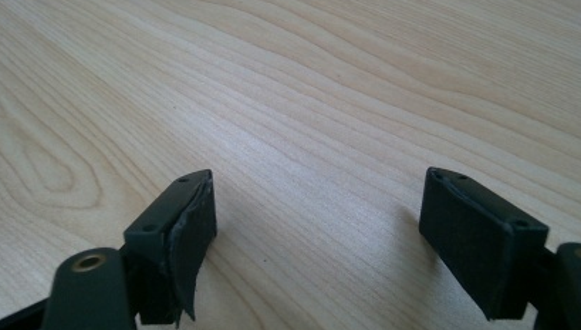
[INFO] depth reading for point [22, 188]: 114 mm
[INFO] distant one of point [483, 179], point [510, 289]: Point [483, 179]
[INFO] depth to point [468, 30]: 157 mm
[INFO] point [483, 179] / point [510, 289] distance: 63 mm
[INFO] distance camera to point [37, 323]: 56 mm
[INFO] less depth (point [435, 135] vs point [337, 22]): Point [435, 135]
[INFO] direct distance point [337, 22]–point [37, 323]: 163 mm
